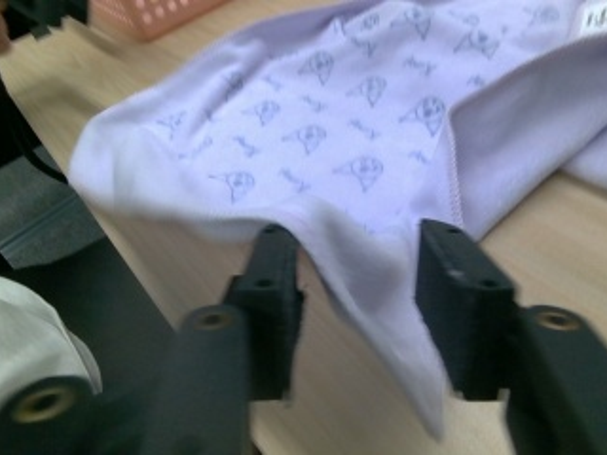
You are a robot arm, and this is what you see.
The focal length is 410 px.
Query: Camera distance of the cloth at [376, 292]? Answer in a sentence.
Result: The camera sees the cloth at [376, 292] at a depth of 14.8 cm.
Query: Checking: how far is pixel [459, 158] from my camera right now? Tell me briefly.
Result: The camera's distance to pixel [459, 158] comes out to 20.8 cm.
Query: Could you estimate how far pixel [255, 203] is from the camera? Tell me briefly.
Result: The camera is separated from pixel [255, 203] by 23.7 cm.
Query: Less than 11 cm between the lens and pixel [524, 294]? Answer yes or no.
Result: No
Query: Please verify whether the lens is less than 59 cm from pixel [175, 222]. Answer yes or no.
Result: Yes
